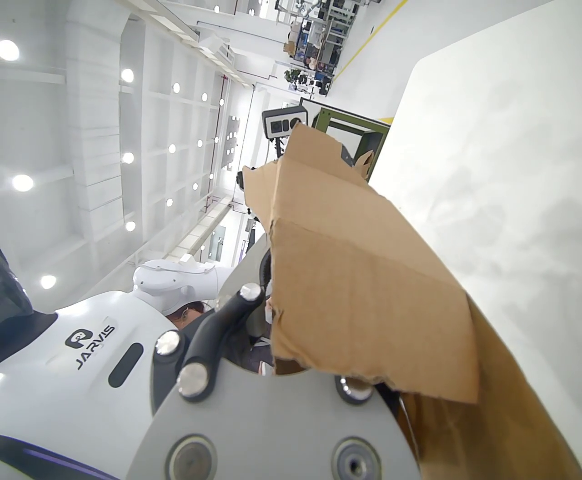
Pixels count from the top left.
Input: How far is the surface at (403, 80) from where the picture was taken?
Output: 173.0 centimetres
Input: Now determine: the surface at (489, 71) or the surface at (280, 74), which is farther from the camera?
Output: the surface at (280, 74)
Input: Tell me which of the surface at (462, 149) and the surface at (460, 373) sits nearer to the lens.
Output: the surface at (460, 373)
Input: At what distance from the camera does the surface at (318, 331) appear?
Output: 6.3 centimetres
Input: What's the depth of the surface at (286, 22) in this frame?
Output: 494.8 centimetres
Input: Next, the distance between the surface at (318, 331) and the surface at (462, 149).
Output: 41.7 centimetres
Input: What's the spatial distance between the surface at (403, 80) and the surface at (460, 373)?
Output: 233.8 centimetres
